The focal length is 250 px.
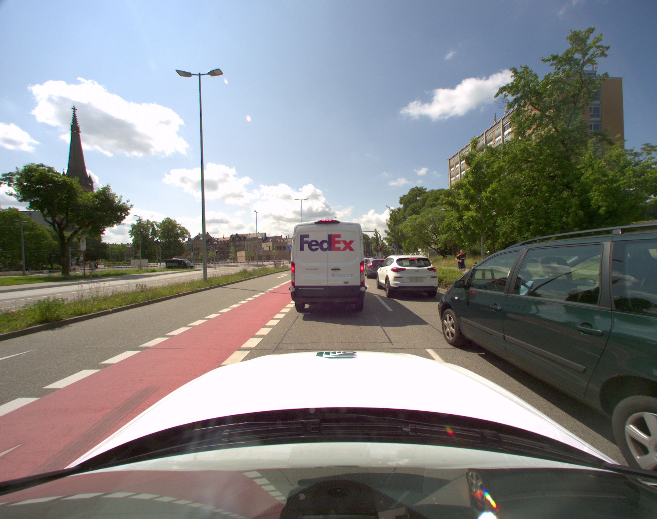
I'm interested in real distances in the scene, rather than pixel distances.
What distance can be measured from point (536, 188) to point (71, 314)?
83.2 ft

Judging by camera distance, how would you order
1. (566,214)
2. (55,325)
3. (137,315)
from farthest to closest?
(566,214), (137,315), (55,325)

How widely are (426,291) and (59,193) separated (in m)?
34.0

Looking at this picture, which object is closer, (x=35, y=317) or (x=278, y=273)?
(x=35, y=317)

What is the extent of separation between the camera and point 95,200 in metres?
25.9

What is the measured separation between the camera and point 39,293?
48.0 ft

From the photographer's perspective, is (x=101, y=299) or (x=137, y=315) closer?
(x=137, y=315)

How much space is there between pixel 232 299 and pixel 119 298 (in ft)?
11.7

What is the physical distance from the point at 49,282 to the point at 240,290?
1897cm

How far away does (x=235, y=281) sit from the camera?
51.2 ft

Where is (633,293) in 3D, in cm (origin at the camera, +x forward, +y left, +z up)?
(187, -228, -27)

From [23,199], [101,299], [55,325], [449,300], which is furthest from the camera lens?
[23,199]

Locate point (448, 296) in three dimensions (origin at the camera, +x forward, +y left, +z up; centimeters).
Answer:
(432, -202, -66)

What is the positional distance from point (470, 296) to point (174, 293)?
35.1 feet

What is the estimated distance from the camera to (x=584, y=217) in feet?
48.6

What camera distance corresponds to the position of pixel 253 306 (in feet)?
26.3

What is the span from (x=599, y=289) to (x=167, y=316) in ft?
27.2

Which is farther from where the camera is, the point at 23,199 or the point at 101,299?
the point at 23,199

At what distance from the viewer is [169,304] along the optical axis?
8.34 metres

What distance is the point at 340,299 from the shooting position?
244 inches

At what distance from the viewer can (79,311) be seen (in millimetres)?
6629

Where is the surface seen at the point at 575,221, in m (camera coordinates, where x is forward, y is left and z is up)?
(15.35, -15.12, 2.24)

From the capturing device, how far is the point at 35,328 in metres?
5.29
